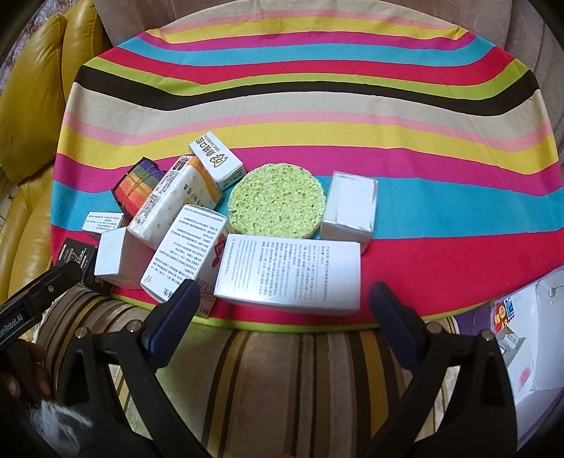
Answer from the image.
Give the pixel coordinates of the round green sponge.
275,201
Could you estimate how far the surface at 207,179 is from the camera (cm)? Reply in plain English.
The surface at 207,179 sits about 16.3cm away.
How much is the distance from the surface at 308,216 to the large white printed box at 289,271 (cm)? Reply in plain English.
About 5.3cm, straight-line.
